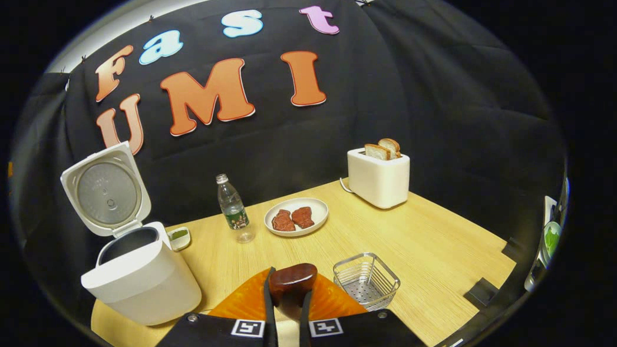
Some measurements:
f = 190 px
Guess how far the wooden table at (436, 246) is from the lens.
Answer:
0.307 metres
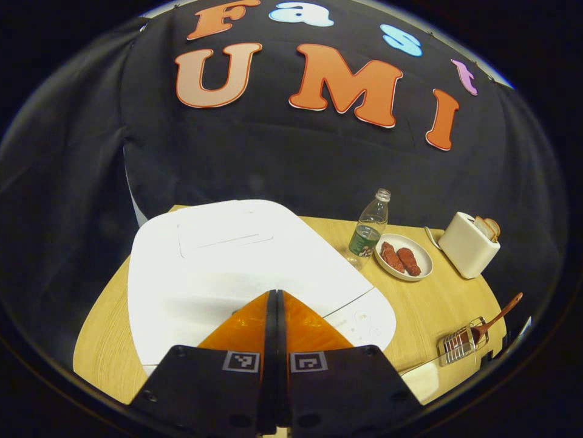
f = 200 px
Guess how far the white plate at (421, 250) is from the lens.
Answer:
0.499 metres
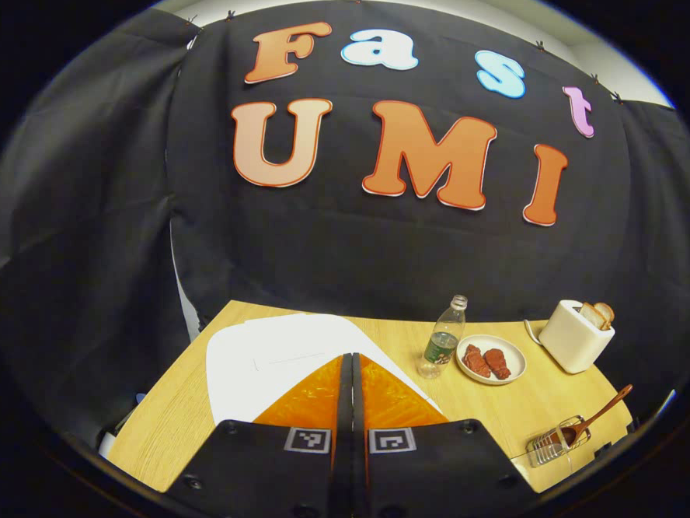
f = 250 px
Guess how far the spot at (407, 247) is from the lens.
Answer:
0.703 metres
